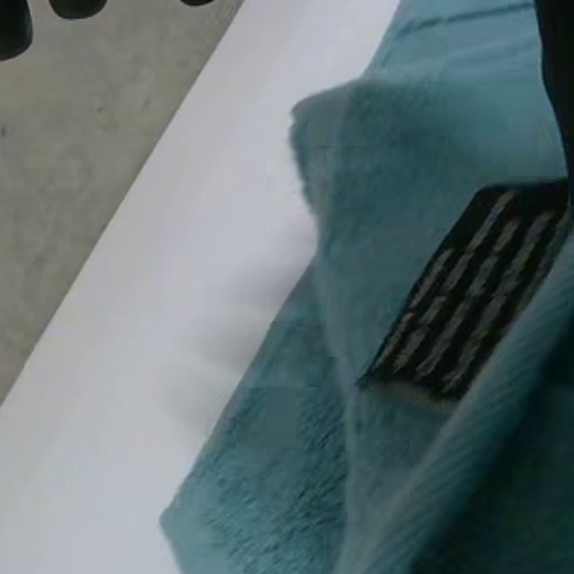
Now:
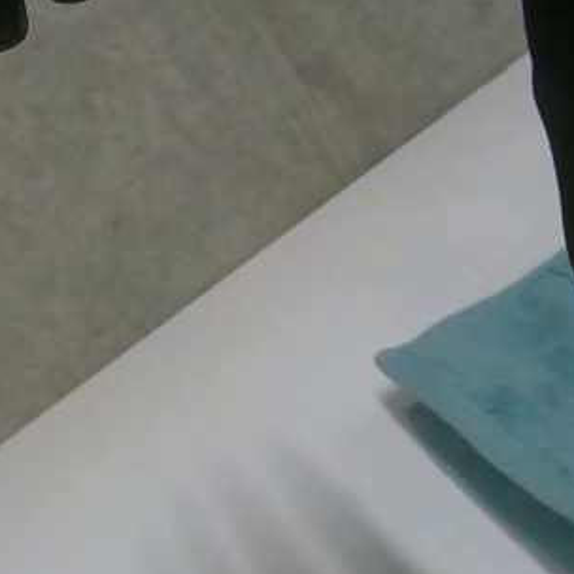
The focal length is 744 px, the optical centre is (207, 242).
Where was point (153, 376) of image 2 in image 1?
[124, 268]
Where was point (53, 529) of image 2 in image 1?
[79, 477]
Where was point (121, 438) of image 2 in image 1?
[117, 342]
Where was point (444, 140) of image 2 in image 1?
out of view
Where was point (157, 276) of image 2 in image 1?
[79, 172]
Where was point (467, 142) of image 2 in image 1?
out of view
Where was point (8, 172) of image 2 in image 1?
out of view
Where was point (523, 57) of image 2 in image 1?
out of view
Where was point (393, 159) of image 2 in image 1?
out of view
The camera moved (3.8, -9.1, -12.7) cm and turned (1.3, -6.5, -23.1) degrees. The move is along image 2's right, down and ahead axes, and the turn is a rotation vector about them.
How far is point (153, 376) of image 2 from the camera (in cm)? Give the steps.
In image 1: (124, 268)
Lens distortion: small
With the camera's turn undone = (124, 268) rotated by (-1.3, 6.5, 23.1) degrees = (200, 267)
Disparity in y = 267 - 376 = -109 px
Pixels from centre = 267 - 242 = 25 px
Depth = (focal length * move down - pixels from centre * move ahead) / disparity = (744 * (-9.1) - 25 * (-12.7)) / (-109) = (-6770.4 - (-317.5)) / (-109) = -6452.9 / (-109) = 59.2 cm
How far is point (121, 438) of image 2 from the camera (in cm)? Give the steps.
In image 1: (117, 342)
Lens distortion: small
With the camera's turn undone = (117, 342) rotated by (-1.3, 6.5, 23.1) degrees = (164, 331)
Disparity in y = 331 - 438 = -107 px
Pixels from centre = 331 - 242 = 89 px
Depth = (focal length * move down - pixels from centre * move ahead) / disparity = (744 * (-9.1) - 89 * (-12.7)) / (-107) = (-6770.4 - (-1130.3)) / (-107) = -5640.1 / (-107) = 52.7 cm
